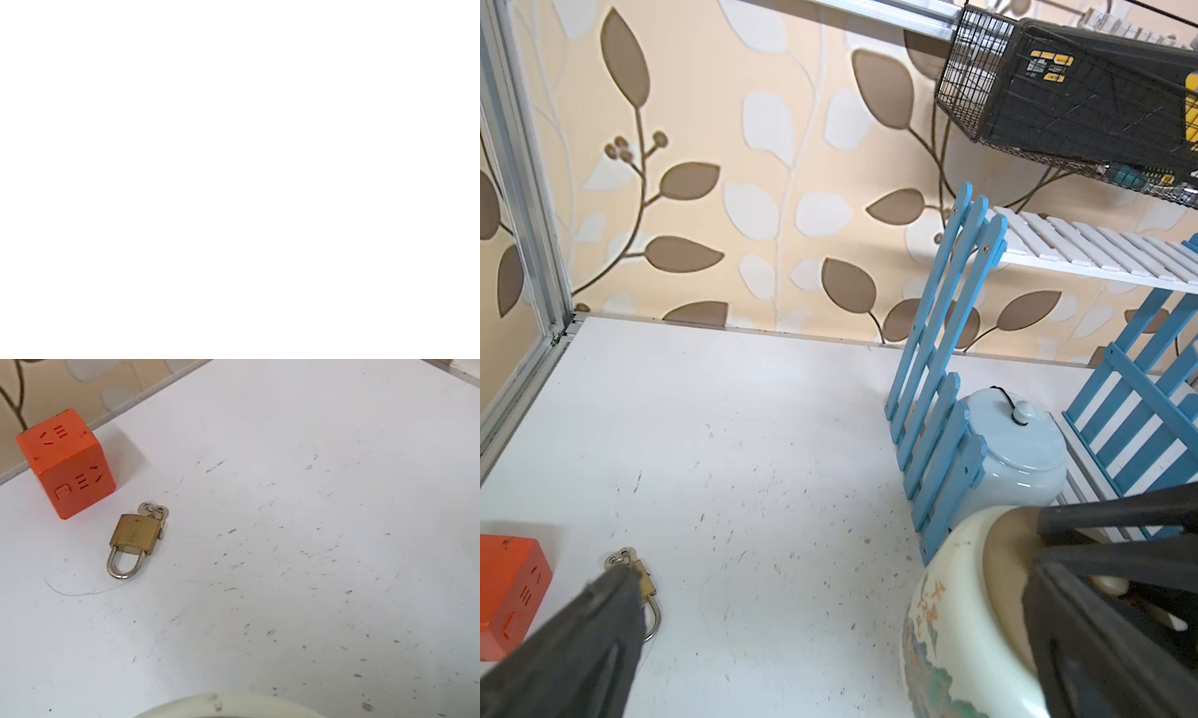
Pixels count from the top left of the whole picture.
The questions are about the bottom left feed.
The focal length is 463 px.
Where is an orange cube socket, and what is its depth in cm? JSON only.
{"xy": [68, 467], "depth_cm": 40.8}
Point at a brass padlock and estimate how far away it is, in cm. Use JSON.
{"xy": [133, 538], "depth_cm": 39.9}
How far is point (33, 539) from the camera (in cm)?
42.1
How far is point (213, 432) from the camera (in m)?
0.48
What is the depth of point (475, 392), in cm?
47.9
